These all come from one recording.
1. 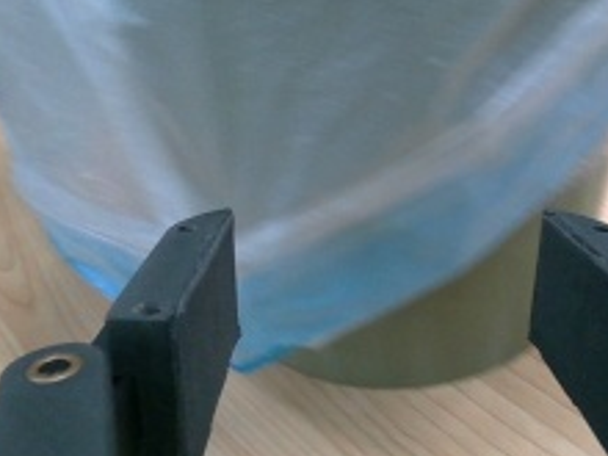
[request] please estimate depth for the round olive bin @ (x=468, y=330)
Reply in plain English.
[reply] Measured from the camera, the round olive bin @ (x=468, y=330) is 20.2 centimetres away.
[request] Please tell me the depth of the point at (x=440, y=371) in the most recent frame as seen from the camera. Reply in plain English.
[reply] The camera is separated from the point at (x=440, y=371) in the most recent frame by 21.3 centimetres.
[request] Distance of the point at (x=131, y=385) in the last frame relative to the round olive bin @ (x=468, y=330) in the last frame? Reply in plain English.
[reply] Straight-line distance, the round olive bin @ (x=468, y=330) in the last frame to the point at (x=131, y=385) in the last frame: 15.1 centimetres.
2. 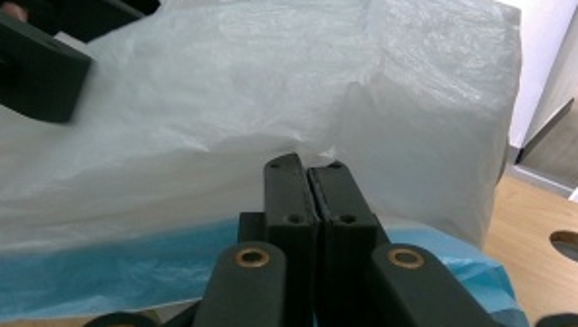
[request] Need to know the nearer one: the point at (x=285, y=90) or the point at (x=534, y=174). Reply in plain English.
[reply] For the point at (x=285, y=90) versus the point at (x=534, y=174), closer to the camera is the point at (x=285, y=90).
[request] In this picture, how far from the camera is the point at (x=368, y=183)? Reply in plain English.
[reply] The camera sees the point at (x=368, y=183) at a depth of 13.3 centimetres.
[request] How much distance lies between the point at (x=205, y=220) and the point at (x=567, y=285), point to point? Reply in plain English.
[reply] The point at (x=567, y=285) lies at a distance from the point at (x=205, y=220) of about 38.4 centimetres.
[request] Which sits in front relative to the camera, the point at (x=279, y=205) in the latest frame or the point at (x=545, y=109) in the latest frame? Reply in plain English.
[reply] Comparing how far the point at (x=279, y=205) in the latest frame and the point at (x=545, y=109) in the latest frame are from the camera, the nearer is the point at (x=279, y=205) in the latest frame.
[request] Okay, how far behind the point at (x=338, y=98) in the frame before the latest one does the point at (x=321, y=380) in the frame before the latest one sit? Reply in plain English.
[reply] The point at (x=321, y=380) in the frame before the latest one sits deeper in the scene than the point at (x=338, y=98) in the frame before the latest one, by 7.3 centimetres.
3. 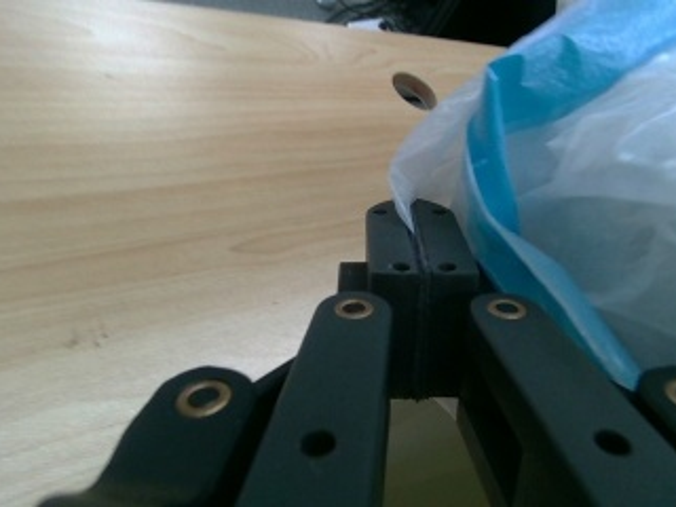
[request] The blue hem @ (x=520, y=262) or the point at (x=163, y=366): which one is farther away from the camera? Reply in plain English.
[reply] Looking at the blue hem @ (x=520, y=262) and the point at (x=163, y=366), the one further back is the point at (x=163, y=366).
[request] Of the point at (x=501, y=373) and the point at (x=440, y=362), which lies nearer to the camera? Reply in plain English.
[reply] For the point at (x=501, y=373) versus the point at (x=440, y=362), closer to the camera is the point at (x=501, y=373).
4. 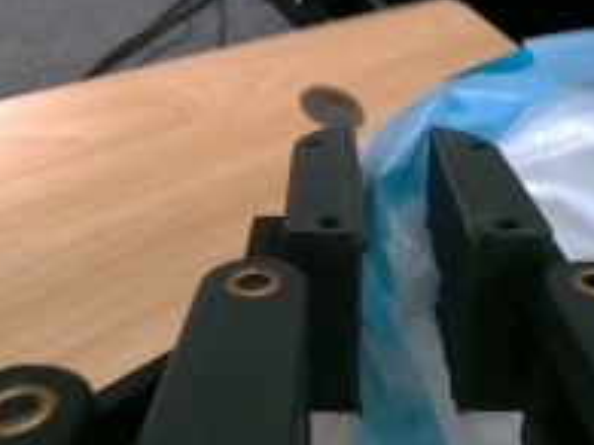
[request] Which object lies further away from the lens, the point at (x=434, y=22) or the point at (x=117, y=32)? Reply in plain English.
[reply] Between the point at (x=434, y=22) and the point at (x=117, y=32), the one lying at greater depth is the point at (x=117, y=32).
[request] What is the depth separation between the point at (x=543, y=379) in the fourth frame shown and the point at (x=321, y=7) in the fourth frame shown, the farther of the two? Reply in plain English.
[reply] The point at (x=321, y=7) in the fourth frame shown is farther from the camera than the point at (x=543, y=379) in the fourth frame shown by 162.6 centimetres.
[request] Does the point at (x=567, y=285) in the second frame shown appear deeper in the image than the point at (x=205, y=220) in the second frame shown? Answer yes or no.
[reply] yes
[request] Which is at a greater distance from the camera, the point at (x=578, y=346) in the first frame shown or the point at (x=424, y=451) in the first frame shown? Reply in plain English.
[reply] Between the point at (x=424, y=451) in the first frame shown and the point at (x=578, y=346) in the first frame shown, the one that lies farther from the camera is the point at (x=424, y=451) in the first frame shown.
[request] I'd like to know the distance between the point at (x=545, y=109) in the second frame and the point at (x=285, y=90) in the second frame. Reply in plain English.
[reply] The point at (x=545, y=109) in the second frame and the point at (x=285, y=90) in the second frame sit about 200.2 centimetres from each other.
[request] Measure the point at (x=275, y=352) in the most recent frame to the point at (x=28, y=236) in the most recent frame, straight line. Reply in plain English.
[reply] The point at (x=28, y=236) in the most recent frame lies at a distance from the point at (x=275, y=352) in the most recent frame of about 30.5 centimetres.
